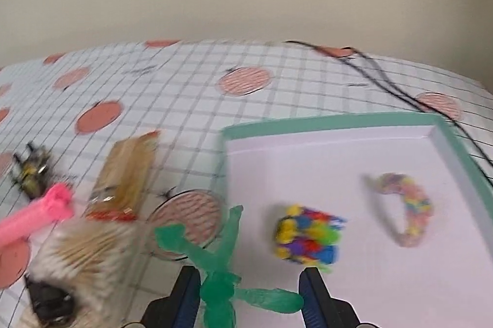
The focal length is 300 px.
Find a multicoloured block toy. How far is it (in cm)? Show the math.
Position in the image: (307, 237)
Endpoints: (276, 228), (336, 245)
Span in pixels = sqrt((336 - 276)^2 + (245 - 228)^2) = 62 px
Physical span: about 4.1 cm
Depth = focal length * physical span / span in pixels = 300 * 4.1 / 62 = 19.8 cm
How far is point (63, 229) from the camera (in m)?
0.211
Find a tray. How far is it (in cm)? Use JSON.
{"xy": [461, 286], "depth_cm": 18.4}
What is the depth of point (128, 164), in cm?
25.1
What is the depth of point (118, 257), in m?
0.203
